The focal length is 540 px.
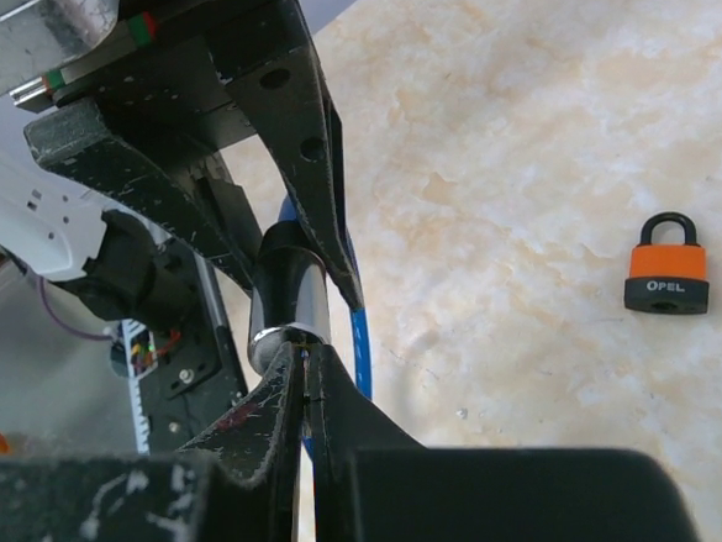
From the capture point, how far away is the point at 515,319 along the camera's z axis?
0.405m

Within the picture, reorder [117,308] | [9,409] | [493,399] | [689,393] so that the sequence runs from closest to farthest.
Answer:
1. [689,393]
2. [493,399]
3. [117,308]
4. [9,409]

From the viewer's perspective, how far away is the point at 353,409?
0.311 feet

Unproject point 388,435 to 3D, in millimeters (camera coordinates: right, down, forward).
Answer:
(4, 26, 83)

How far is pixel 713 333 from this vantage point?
1.131ft

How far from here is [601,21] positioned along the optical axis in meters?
0.486

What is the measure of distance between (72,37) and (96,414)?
57.5cm

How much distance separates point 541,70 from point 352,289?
15.12 inches

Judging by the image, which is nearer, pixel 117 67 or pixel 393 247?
pixel 117 67

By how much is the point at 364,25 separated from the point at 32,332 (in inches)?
22.97

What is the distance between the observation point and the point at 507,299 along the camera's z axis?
41.4cm

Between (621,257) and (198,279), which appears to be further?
(198,279)

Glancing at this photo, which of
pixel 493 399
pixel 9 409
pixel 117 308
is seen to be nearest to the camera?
pixel 493 399

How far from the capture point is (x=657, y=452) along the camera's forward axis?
0.330m

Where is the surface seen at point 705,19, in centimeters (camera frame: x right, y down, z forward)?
(27.3, -20.0, 44.2)

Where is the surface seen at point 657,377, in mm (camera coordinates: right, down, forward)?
(187, 68, 348)

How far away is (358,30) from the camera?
64.2 centimetres

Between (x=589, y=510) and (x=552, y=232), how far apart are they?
414 millimetres

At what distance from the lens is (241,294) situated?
1.783ft

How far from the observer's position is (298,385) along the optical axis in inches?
4.30

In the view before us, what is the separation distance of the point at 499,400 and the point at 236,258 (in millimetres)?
267

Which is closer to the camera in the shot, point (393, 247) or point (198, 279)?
point (393, 247)

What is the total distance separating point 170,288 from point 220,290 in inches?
2.05
